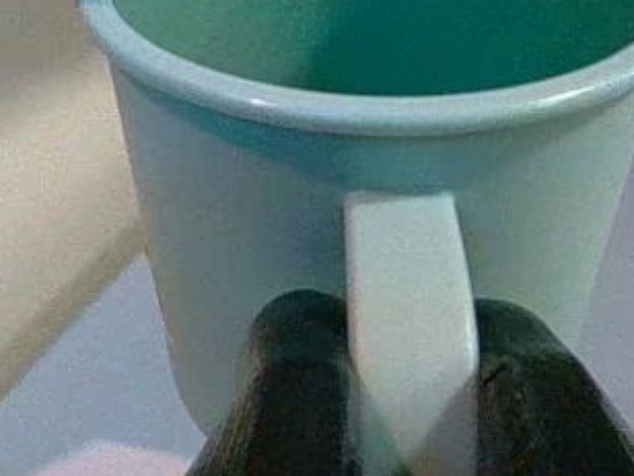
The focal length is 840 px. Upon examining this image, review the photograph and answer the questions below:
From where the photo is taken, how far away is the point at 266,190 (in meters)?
0.093

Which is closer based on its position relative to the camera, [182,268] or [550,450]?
[550,450]

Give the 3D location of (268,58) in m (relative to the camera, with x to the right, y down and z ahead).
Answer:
(-0.009, -0.032, 0.153)

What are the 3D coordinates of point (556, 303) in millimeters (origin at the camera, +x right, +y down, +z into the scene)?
(34, 9, 116)

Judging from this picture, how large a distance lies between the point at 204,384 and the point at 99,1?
0.061m

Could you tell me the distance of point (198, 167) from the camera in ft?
0.322

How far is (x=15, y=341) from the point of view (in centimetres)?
40.2

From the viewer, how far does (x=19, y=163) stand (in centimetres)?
39.1

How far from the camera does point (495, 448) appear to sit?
0.225 feet

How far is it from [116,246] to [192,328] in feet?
1.224

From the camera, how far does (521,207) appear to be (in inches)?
3.61

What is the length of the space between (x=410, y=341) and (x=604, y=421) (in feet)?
0.061

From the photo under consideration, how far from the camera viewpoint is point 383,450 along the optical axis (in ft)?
0.251

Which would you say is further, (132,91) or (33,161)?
(33,161)

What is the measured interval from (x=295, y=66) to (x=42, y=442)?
208 millimetres

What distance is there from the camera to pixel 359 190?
3.43 inches

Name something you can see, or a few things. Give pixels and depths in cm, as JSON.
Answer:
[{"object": "mug", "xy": [383, 128], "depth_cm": 8.0}]

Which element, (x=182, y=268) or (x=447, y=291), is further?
(x=182, y=268)
